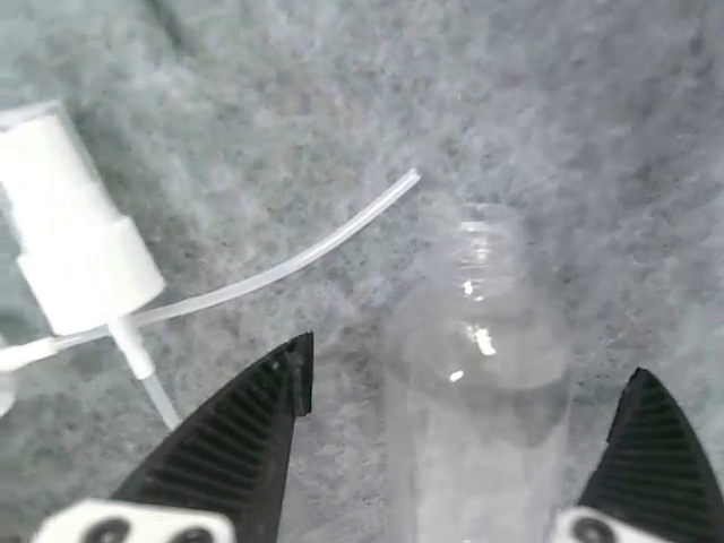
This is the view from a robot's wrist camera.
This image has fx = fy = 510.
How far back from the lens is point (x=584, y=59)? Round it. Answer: The distance between the lens and point (x=584, y=59) is 12 cm.
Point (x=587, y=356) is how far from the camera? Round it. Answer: Seen from the camera, point (x=587, y=356) lies at a depth of 15 cm.
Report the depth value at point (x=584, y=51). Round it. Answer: The range from the camera to point (x=584, y=51) is 12 cm.
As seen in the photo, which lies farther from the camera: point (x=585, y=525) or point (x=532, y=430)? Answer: Given point (x=585, y=525) and point (x=532, y=430), the farther one from the lens is point (x=532, y=430).
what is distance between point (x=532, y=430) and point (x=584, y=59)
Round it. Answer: The estimated distance from point (x=584, y=59) to point (x=532, y=430) is 10 cm.
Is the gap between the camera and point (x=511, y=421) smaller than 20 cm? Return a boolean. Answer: True
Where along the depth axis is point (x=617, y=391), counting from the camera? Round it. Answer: The z-distance from the camera to point (x=617, y=391) is 15 cm.
